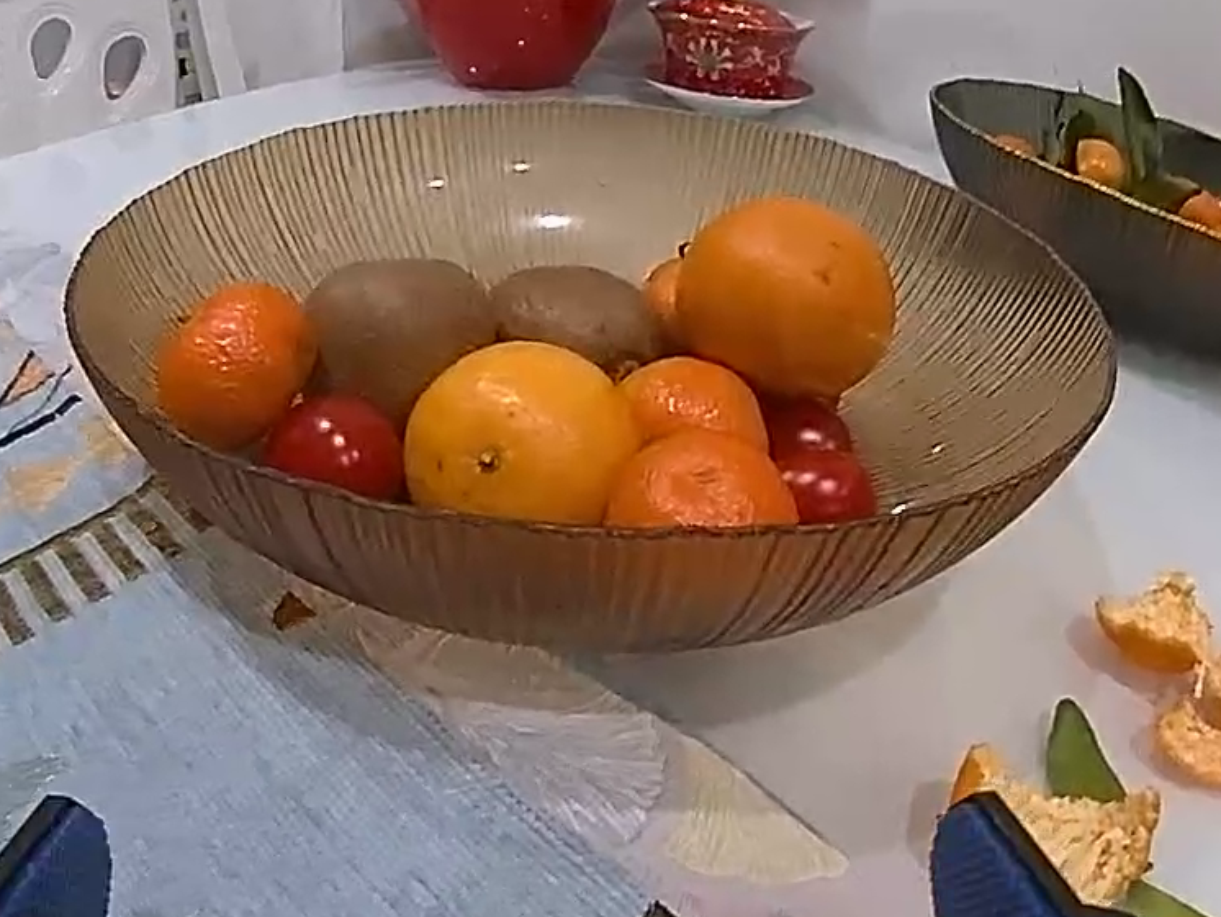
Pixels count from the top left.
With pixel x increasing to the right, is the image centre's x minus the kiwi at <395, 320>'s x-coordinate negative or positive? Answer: positive
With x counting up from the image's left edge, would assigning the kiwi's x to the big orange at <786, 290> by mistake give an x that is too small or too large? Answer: too small
